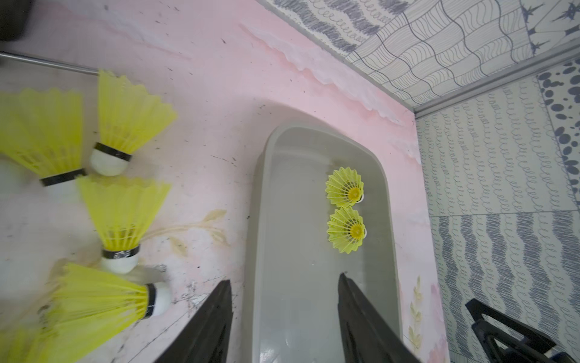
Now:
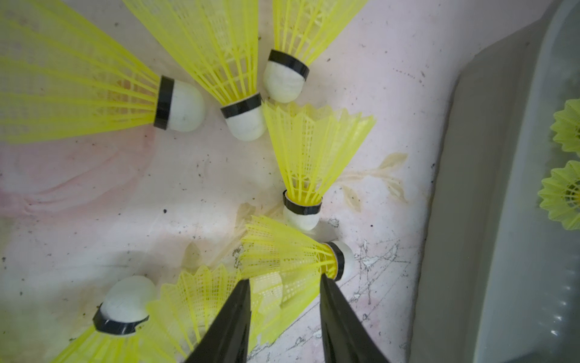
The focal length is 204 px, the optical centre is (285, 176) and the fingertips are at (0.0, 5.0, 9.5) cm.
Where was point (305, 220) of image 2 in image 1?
[116, 263]
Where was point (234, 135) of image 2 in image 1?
[52, 200]
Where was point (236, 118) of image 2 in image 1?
[55, 186]
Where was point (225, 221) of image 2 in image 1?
[34, 278]
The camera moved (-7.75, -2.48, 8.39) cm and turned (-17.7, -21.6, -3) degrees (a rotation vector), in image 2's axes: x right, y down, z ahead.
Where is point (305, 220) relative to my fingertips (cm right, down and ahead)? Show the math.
In image 1: (116, 263)
Lens distortion: small
With the camera's turn undone = (116, 263) rotated by (17.7, 21.6, 3) degrees = (223, 181)
Parallax in x = 223 − 305 = -82 px
Pixels from centre = 223 − 285 = -62 px
Depth = (focal length × move right − pixels from centre × move ahead) ÷ parallax = (204 × (-7.75) − (-62) × 8.39) ÷ (-82) = (-1581 − (-520.18)) ÷ (-82) = -1060.82 ÷ (-82) = 12.9 cm
Right of the camera ≈ 1.3 cm
Down from the camera ≈ 2.6 cm
Offset = (right, down, depth) − fingertips = (1.3, 2.6, 12.9) − (0.0, 5.0, 9.5) = (1.3, -2.4, 3.4) cm
Between the fingers? no
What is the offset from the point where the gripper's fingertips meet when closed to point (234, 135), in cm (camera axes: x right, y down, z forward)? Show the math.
In image 1: (52, 200)
Lens distortion: small
With the camera's turn undone = (52, 200) rotated by (17.7, 21.6, 3) degrees = (179, 130)
Parallax in x = 179 − 234 = -55 px
Pixels from centre = 179 − 285 = -106 px
Depth = (focal length × move right − pixels from centre × move ahead) ÷ parallax = (204 × (-7.75) − (-106) × 8.39) ÷ (-55) = (-1581 − (-889.34)) ÷ (-55) = -691.66 ÷ (-55) = 12.6 cm
Right of the camera = (x − centre x) × depth ÷ focal length = (234 − 285) × 12.6 ÷ 204 = -3.1 cm
Down from the camera = (y − centre y) × depth ÷ focal length = (135 − 176) × 12.6 ÷ 204 = -2.5 cm
Offset = (right, down, depth) − fingertips = (-3.1, -2.5, 12.6) − (0.0, 5.0, 9.5) = (-3.1, -7.5, 3.1) cm
Between the fingers? no
